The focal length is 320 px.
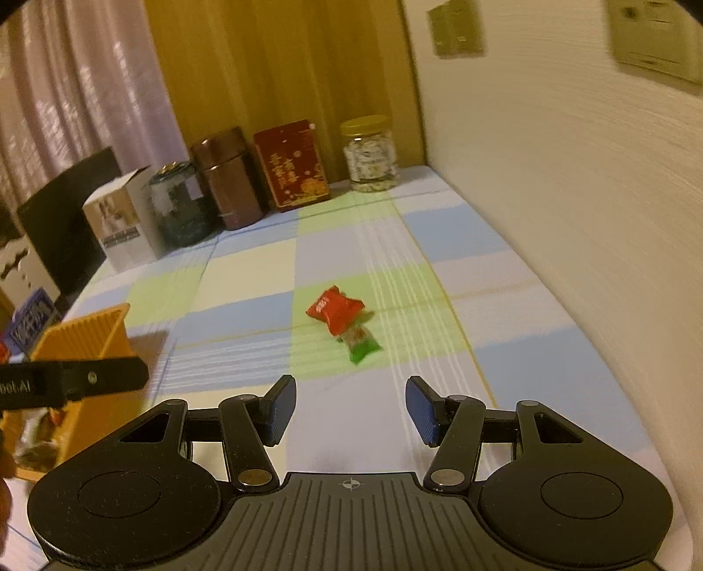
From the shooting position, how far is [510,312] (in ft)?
1.032

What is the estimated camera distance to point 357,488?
55 millimetres

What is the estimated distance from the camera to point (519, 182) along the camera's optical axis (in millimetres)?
338

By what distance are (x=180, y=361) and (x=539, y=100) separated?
49.6 centimetres

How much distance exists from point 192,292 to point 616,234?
54.7cm

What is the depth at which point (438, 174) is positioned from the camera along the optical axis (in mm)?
638

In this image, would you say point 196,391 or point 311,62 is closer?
point 196,391

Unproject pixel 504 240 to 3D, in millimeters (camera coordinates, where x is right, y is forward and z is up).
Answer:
(213, 411, 88)

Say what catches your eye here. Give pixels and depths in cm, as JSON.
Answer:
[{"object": "smaller green-wrapped candy", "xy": [360, 341], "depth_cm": 31.4}, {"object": "gold tray", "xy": [84, 352], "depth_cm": 39.1}, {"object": "red snack packet", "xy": [335, 308], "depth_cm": 34.2}]

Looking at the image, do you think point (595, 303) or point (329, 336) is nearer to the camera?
point (595, 303)

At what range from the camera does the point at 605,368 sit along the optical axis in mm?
232

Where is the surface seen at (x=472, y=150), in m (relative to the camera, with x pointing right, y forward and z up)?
(0.187, 0.440, 0.236)

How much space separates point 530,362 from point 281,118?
619 mm

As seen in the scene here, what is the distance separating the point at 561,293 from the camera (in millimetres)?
305

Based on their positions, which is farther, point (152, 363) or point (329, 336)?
point (152, 363)

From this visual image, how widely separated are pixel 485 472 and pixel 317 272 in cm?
32.8

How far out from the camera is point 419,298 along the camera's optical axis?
361 millimetres

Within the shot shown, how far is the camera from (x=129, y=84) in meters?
1.025
